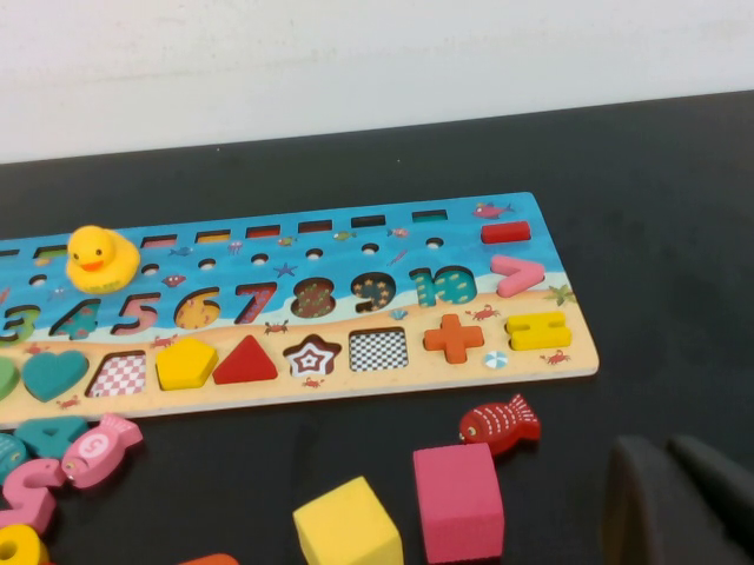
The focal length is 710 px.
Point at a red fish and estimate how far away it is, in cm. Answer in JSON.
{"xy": [498, 424], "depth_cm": 40.4}
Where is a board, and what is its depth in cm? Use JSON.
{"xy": [554, 354], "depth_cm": 44.8}
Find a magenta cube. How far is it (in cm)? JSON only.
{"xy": [460, 500], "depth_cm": 33.7}
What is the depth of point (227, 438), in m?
0.418
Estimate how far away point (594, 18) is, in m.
0.624
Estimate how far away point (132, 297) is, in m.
0.503
